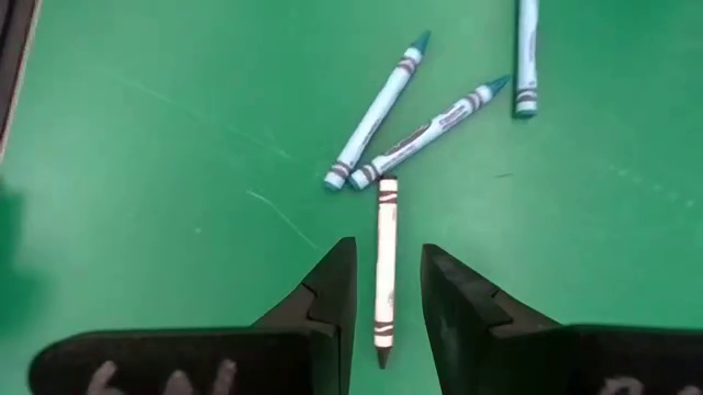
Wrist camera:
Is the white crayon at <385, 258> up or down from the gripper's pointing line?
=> down
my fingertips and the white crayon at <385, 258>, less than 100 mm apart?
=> yes
